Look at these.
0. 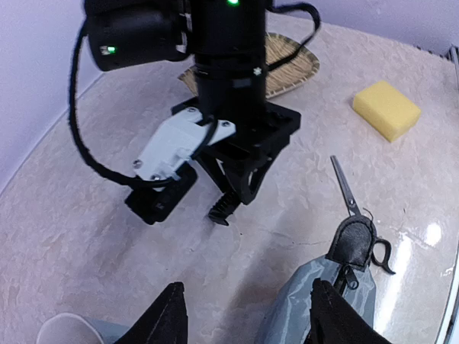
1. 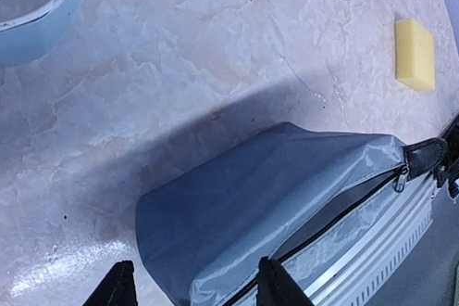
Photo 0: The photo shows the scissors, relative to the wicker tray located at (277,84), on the right.
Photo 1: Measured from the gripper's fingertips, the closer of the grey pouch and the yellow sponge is the grey pouch.
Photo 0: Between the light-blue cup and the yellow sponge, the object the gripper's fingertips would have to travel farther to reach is the yellow sponge.
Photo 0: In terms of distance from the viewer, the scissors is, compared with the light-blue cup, farther.
